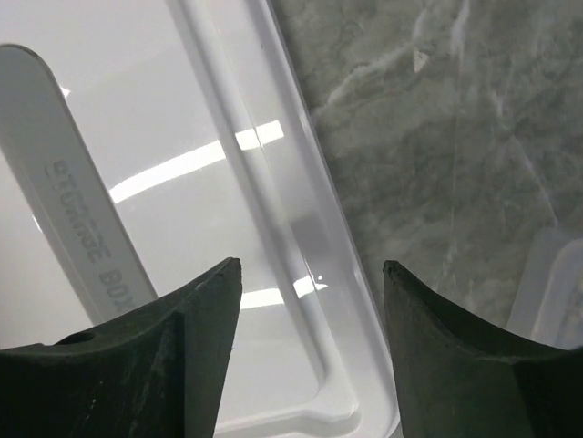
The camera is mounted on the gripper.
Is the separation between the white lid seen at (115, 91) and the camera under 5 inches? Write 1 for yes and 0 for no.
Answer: 0
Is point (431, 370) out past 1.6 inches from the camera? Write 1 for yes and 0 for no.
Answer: 1
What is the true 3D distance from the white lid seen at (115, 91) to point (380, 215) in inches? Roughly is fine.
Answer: 5 inches
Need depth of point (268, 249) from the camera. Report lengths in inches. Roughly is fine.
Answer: 7 inches
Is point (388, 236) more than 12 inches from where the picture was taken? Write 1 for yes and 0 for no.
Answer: 0
